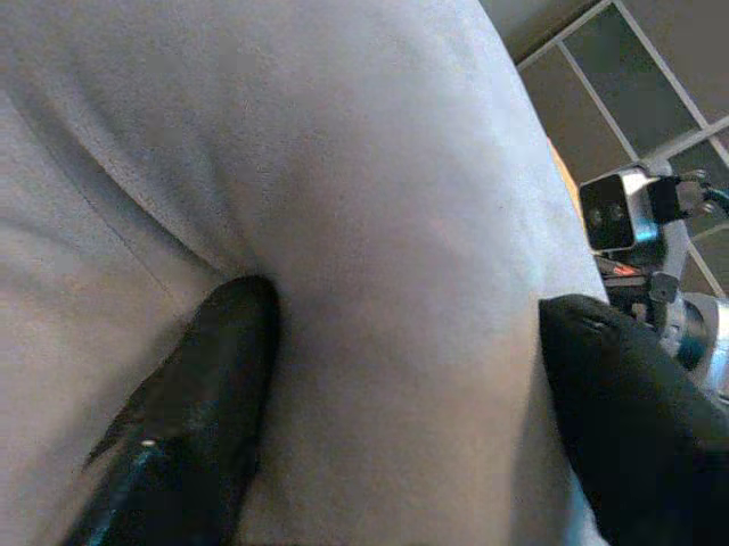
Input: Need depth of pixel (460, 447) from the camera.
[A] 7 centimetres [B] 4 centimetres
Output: A
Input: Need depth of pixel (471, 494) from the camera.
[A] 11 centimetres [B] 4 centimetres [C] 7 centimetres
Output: C
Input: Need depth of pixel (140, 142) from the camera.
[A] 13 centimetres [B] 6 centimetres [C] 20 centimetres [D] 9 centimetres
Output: D
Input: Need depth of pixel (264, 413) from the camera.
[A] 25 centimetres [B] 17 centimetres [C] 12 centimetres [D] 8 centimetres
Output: D
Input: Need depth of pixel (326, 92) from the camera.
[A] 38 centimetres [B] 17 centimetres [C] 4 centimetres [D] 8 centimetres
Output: D
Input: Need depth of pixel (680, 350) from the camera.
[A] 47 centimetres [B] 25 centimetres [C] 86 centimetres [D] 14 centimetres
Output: B
